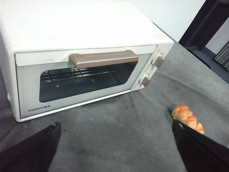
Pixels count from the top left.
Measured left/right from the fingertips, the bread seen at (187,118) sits 20.3 cm to the right.
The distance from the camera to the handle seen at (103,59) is 27.3 cm.
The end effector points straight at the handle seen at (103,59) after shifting 2.5 cm to the left and 1.8 cm up.
